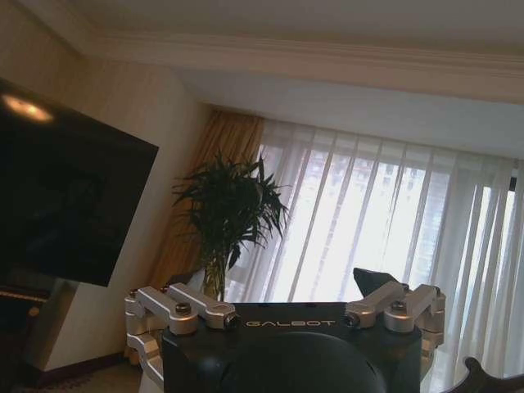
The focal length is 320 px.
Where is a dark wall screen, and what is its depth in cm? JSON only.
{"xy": [66, 197], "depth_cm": 177.6}
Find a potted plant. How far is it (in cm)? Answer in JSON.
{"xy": [230, 213], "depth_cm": 193.1}
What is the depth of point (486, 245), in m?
2.25
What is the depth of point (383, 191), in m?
2.52
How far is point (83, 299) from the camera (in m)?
2.10
